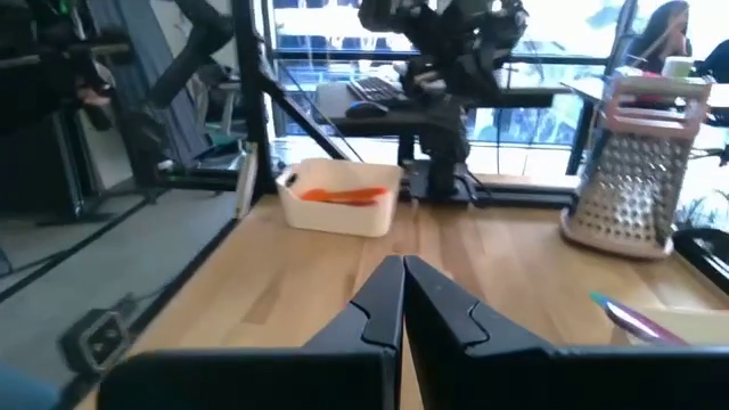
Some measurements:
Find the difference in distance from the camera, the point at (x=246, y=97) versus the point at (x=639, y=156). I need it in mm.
152
